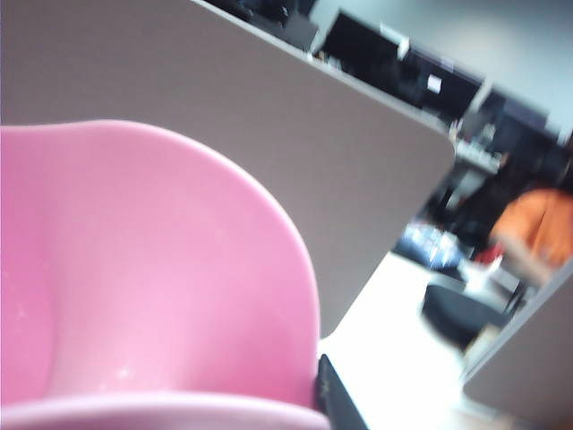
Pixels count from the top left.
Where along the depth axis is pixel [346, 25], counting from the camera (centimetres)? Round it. 299
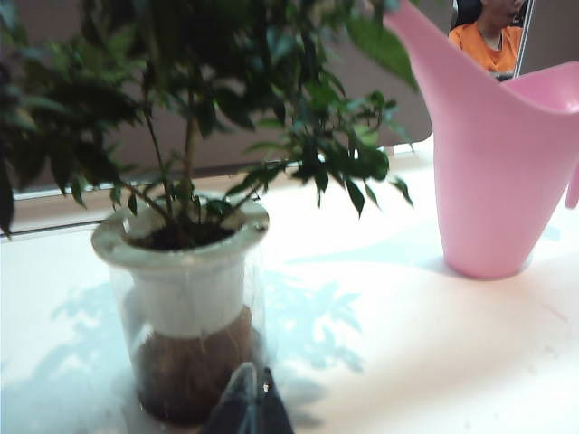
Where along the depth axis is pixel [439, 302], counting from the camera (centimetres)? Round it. 41
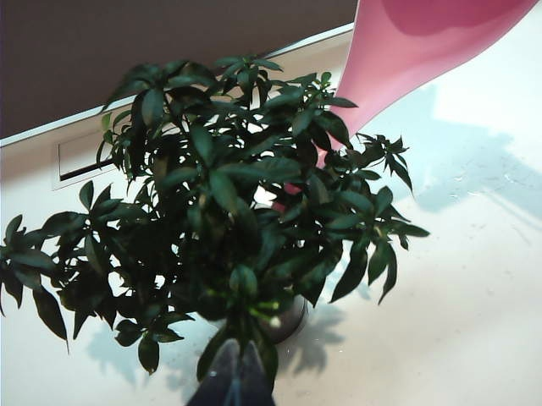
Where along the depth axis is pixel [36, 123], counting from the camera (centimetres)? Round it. 69
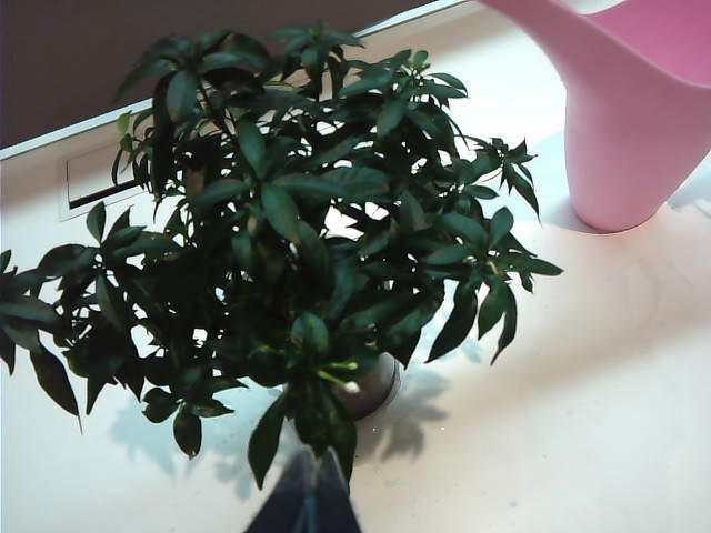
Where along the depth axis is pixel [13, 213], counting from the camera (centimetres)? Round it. 63
